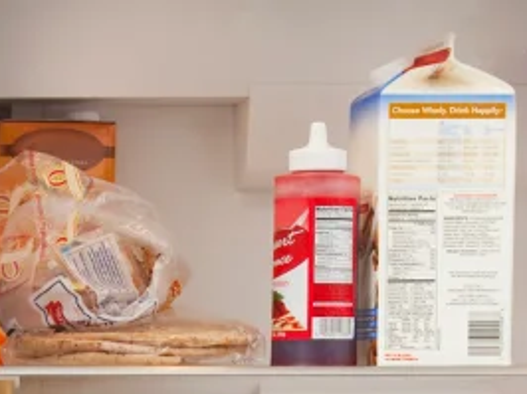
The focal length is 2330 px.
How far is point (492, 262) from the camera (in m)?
1.65
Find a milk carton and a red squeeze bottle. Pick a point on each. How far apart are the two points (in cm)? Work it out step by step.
Milk carton: pixel (434, 210), depth ≈ 164.3 cm
Red squeeze bottle: pixel (314, 258), depth ≈ 166.1 cm
Gap across the image ≈ 8.9 cm
Depth gap = 166.1 - 164.3 = 1.8 cm
Distance = √(gap across the image² + depth gap²) = √(8.9² + 1.8²) = 9.1 cm
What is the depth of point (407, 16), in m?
1.94
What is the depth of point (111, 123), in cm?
193.0
